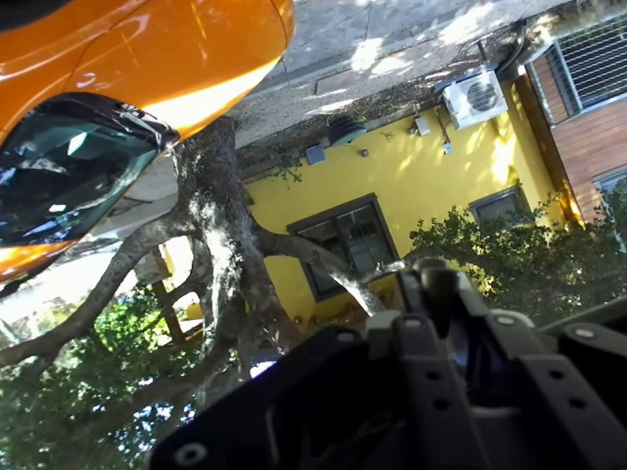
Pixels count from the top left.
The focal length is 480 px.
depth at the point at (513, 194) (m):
6.51
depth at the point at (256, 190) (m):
6.94
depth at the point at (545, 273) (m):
3.85
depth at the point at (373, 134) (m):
6.78
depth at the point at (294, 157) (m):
6.87
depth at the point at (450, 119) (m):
6.57
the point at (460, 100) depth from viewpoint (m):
6.30
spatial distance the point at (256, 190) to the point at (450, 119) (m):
2.91
